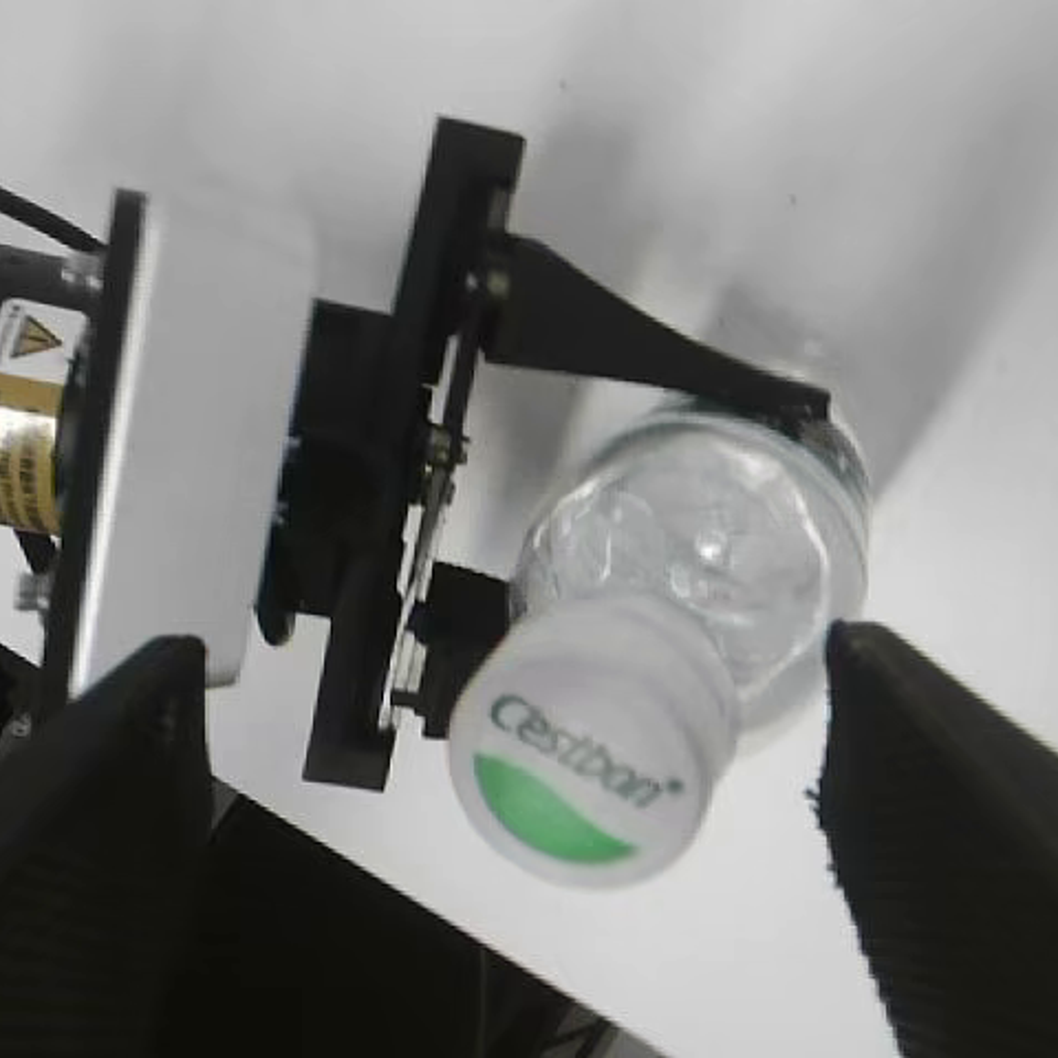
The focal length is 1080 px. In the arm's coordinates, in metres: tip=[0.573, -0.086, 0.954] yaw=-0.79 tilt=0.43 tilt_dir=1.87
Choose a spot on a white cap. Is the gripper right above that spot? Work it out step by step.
White cap: pixel (594, 732)
Going straight down, the gripper lands at: (526, 704)
Error right in the picture ≈ 0.008 m
Error up in the picture ≈ -0.002 m
Picture right, in the arm's axes = (cos(yaw), sin(yaw)) = (cos(-0.79), sin(-0.79)) = (0.704, -0.710)
Picture up, in the arm's axes = (-sin(yaw), cos(yaw)) = (0.710, 0.704)
Move = error right × picture right + error up × picture up = 0.008 × (0.704, -0.710) + (-0.002) × (0.710, 0.704) = (0.004, -0.007) m
Target = tip + move = (0.573, -0.086) + (0.004, -0.007) = (0.577, -0.093) m
Length of the move = √(0.004² + (-0.007)²) = 0.008 m
Lined up (within 0.02 m)? 0.008 < 0.02, so yes
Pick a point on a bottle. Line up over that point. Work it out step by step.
Bottle: pixel (686, 578)
Going straight down, the gripper lands at: (526, 704)
Error right in the picture ≈ 0.005 m
Error up in the picture ≈ -0.004 m
Picture right, in the arm's axes = (cos(yaw), sin(yaw)) = (cos(-0.79), sin(-0.79)) = (0.704, -0.710)
Picture up, in the arm's axes = (-sin(yaw), cos(yaw)) = (0.710, 0.704)
Move = error right × picture right + error up × picture up = 0.005 × (0.704, -0.710) + (-0.004) × (0.710, 0.704) = (0.001, -0.006) m
Target = tip + move = (0.573, -0.086) + (0.001, -0.006) = (0.574, -0.092) m
Length of the move = √(0.001² + (-0.006)²) = 0.006 m
Lined up before moving (within 0.02 m)? 0.006 < 0.02, so yes
